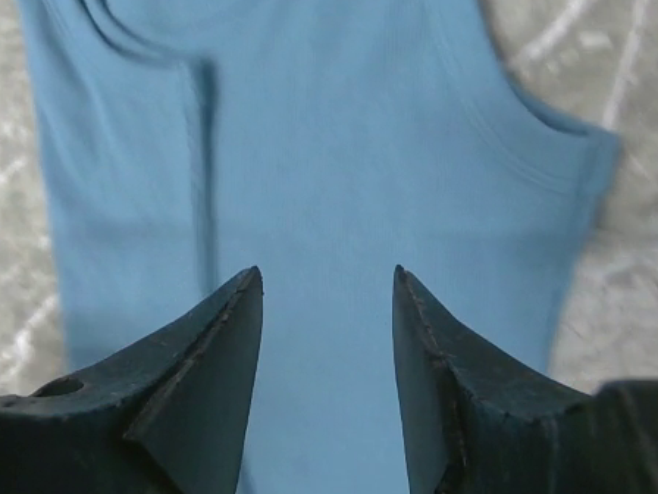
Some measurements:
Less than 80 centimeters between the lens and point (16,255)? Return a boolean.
true
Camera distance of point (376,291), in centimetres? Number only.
24.6
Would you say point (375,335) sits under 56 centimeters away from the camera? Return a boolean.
true
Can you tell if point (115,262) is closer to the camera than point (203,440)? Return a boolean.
false
